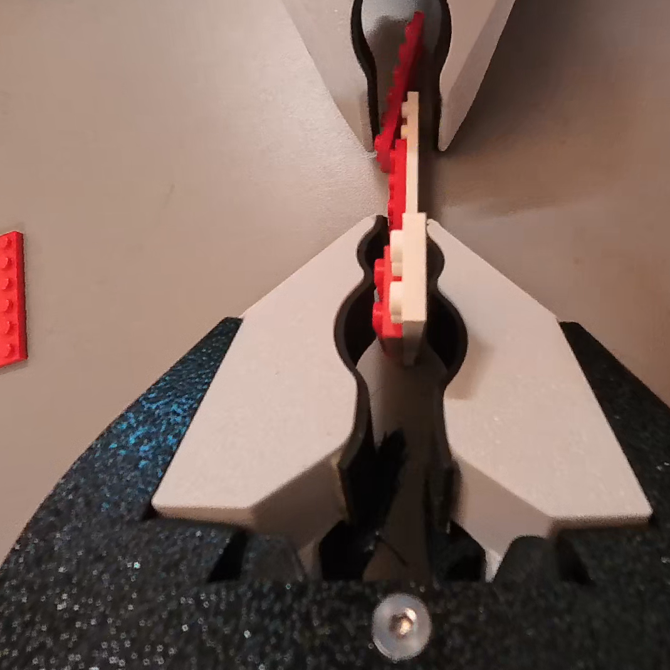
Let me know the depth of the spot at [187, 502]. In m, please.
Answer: 0.071
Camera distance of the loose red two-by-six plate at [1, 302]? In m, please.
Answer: 0.192
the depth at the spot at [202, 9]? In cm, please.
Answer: 19.2
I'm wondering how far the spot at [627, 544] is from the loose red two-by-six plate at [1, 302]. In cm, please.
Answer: 20.3
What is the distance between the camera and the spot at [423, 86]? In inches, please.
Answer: 6.2
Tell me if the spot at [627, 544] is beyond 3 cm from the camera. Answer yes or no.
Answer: yes
